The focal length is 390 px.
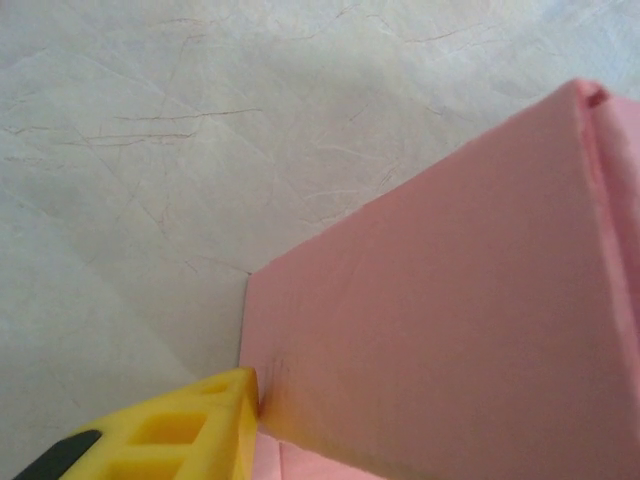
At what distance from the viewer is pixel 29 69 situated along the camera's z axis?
109 mm

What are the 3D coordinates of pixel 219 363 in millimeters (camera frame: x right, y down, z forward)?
(-27, 35, 112)

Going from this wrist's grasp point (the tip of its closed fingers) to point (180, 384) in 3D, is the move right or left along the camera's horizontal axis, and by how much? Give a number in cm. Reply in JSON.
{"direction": "left", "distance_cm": 3.7}

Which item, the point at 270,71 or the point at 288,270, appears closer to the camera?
the point at 288,270

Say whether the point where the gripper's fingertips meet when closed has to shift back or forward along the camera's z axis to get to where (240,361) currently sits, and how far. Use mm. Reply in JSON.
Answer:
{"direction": "forward", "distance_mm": 20}

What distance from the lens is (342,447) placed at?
0.07 meters

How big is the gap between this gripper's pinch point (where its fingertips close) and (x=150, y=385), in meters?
0.04

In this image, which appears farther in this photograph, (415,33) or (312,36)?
(415,33)

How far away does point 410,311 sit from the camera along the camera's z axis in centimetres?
6.1

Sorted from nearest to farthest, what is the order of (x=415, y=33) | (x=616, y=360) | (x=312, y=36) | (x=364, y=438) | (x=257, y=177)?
(x=616, y=360)
(x=364, y=438)
(x=257, y=177)
(x=312, y=36)
(x=415, y=33)

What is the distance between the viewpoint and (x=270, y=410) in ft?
0.30

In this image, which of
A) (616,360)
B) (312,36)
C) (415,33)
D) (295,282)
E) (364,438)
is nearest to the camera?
(616,360)

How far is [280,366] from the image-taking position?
0.303 feet

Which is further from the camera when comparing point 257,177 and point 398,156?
point 398,156

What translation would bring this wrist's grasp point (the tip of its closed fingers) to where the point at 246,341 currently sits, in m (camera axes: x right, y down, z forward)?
(-0.020, -0.007, 0.019)

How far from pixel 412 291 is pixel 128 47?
120mm

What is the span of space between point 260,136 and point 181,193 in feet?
0.12

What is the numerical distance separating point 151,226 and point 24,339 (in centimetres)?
4.1

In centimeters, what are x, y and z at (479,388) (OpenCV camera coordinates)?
(2.1, 1.8, 4.9)

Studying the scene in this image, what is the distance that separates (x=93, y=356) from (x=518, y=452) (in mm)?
96

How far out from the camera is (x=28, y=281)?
9.6 cm

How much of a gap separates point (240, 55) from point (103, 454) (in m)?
0.13

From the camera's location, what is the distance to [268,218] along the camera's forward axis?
5.19 inches

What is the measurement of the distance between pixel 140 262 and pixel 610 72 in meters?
0.37

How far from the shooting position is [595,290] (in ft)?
0.13

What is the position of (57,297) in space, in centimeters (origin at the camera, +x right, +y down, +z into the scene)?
(-6.5, 1.4, 9.8)

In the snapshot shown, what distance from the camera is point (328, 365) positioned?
0.250ft
